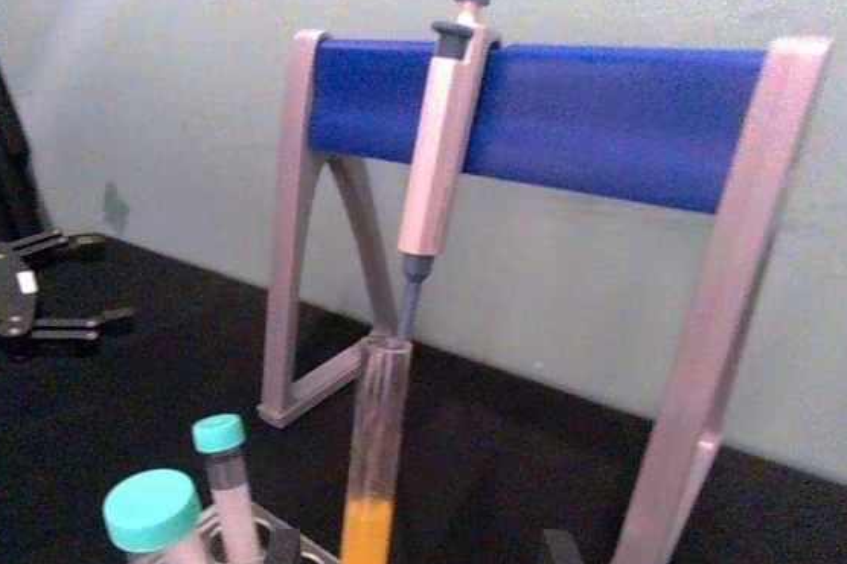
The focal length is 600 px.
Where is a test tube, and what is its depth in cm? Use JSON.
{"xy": [386, 357], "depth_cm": 21.5}
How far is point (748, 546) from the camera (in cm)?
36.0
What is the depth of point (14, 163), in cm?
88.7
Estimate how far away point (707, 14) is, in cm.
34.1
